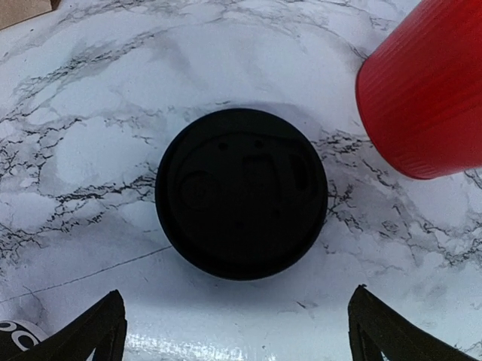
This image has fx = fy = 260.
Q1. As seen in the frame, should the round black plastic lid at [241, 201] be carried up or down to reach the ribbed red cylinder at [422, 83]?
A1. Up

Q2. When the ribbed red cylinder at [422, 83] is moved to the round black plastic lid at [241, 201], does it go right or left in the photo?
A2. Left

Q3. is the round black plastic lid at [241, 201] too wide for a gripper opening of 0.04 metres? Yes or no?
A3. Yes

